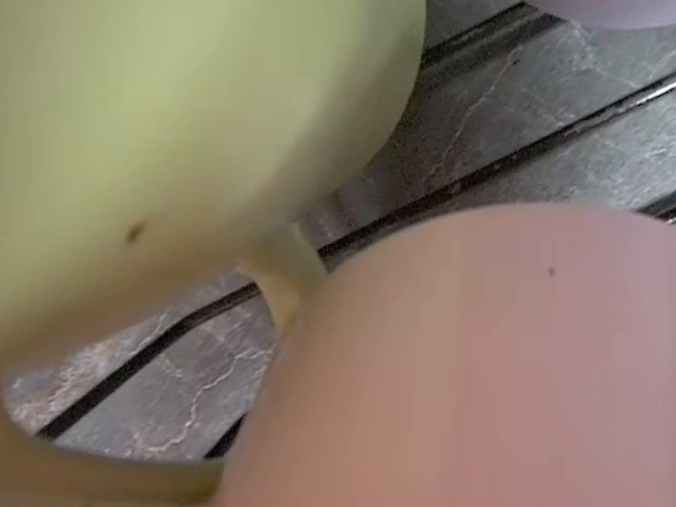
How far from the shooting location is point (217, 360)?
7.94 inches

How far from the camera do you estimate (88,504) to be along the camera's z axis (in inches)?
3.63

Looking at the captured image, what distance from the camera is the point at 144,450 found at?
21.7 cm

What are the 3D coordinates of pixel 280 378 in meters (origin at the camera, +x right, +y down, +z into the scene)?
(-0.005, 0.013, 0.087)

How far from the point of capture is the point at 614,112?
14.9 cm

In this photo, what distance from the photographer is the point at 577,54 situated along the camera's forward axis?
14.8 centimetres

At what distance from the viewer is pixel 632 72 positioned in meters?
0.145

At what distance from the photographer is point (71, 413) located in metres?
0.218

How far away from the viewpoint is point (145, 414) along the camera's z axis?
0.700 ft
